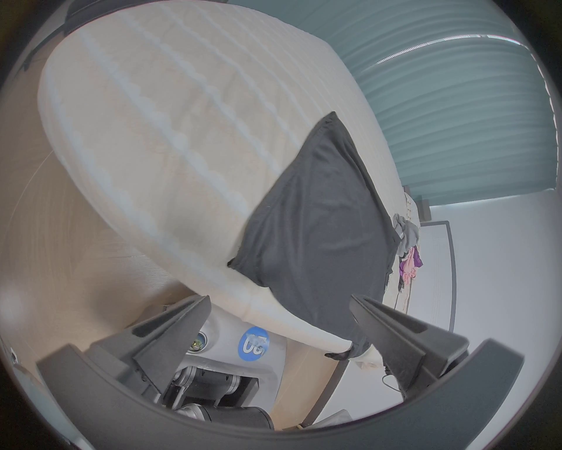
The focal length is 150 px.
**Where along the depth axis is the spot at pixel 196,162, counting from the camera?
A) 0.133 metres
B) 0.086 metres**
A

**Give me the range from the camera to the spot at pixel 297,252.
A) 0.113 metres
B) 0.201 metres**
B

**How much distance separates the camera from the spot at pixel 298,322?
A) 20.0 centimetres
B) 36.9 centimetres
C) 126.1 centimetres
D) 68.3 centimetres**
A

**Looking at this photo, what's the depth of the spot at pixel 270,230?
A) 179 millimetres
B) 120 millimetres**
A

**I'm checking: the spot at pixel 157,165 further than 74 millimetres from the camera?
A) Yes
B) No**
A

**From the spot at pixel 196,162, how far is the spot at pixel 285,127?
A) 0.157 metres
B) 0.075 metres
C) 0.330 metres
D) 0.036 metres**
A

